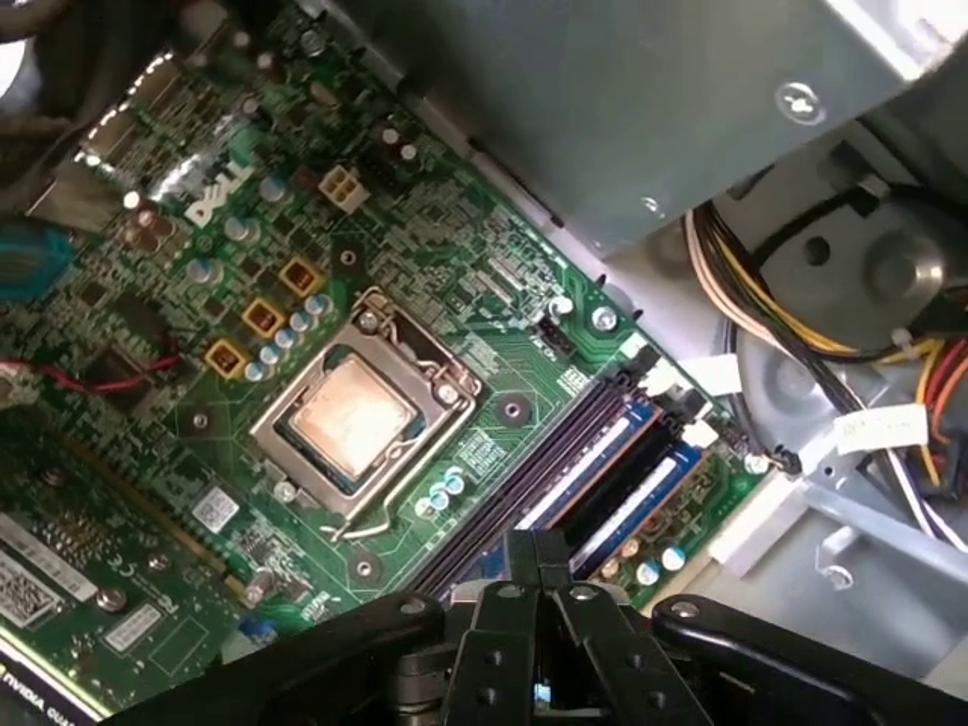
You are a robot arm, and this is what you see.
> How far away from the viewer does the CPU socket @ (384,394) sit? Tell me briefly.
The z-distance from the camera to the CPU socket @ (384,394) is 19.6 centimetres.
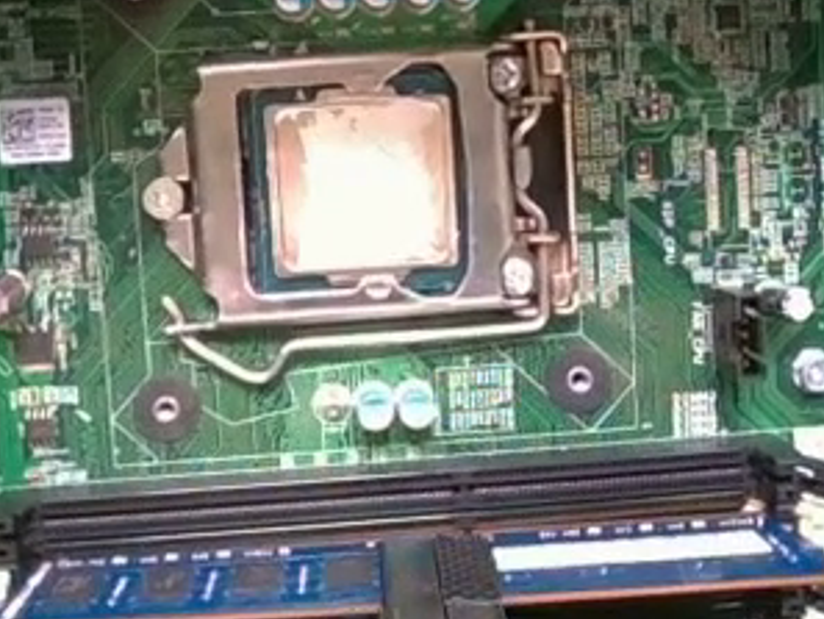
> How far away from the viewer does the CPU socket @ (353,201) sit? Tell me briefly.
The z-distance from the camera to the CPU socket @ (353,201) is 19.1 centimetres.
